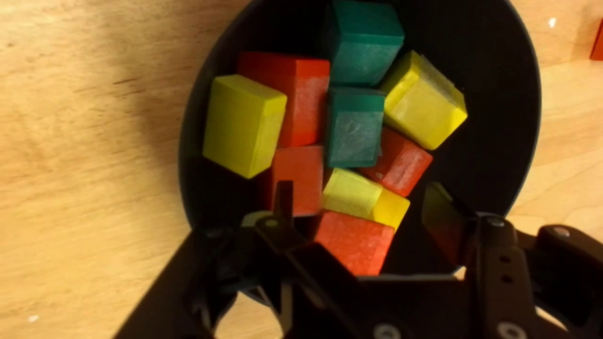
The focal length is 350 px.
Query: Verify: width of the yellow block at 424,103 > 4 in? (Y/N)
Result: N
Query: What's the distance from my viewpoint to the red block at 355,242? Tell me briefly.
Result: Roughly 7.3 in.
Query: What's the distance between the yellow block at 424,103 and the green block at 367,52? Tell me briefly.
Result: Estimated: 1.6 in.
